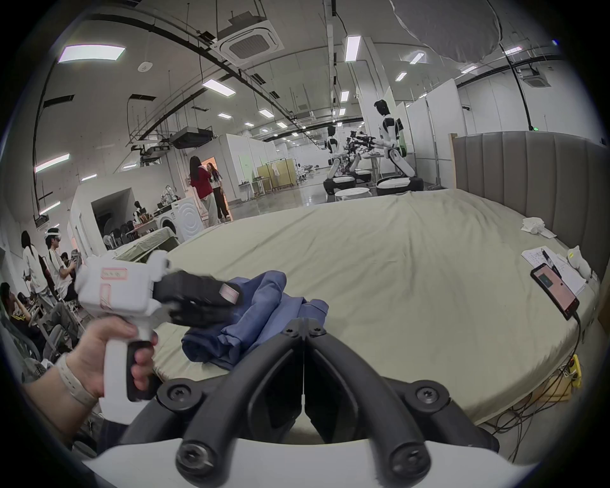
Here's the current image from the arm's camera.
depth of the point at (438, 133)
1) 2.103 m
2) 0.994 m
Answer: 1) 2.103 m
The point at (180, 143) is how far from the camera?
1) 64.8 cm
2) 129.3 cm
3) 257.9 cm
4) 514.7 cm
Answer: 4) 514.7 cm
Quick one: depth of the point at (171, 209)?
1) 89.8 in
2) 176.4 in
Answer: 1) 89.8 in
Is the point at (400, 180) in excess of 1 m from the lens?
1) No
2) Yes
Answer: 2) Yes
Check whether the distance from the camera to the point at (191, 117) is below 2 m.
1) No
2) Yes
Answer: 1) No
